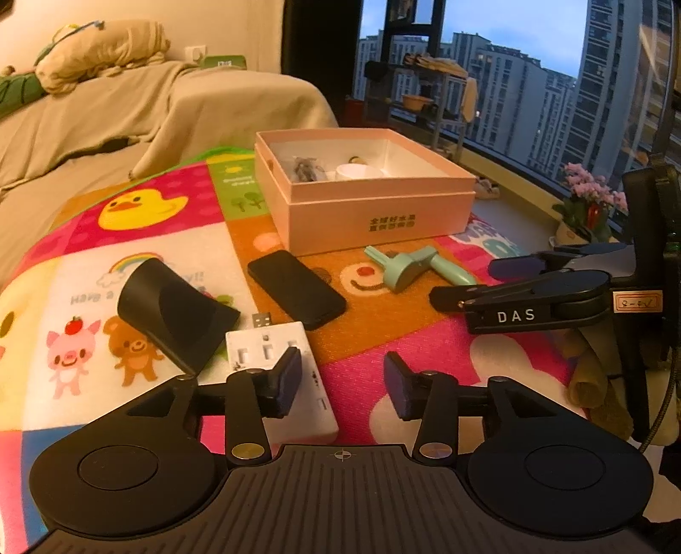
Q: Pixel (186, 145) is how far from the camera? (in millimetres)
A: 447 millimetres
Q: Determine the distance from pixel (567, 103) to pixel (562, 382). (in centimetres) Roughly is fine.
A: 235 centimetres
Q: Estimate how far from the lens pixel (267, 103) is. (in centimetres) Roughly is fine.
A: 47 centimetres
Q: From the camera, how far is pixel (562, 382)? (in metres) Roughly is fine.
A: 0.18 metres
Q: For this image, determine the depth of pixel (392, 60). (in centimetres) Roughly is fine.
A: 258 centimetres
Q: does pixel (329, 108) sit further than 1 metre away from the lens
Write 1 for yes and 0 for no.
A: 0
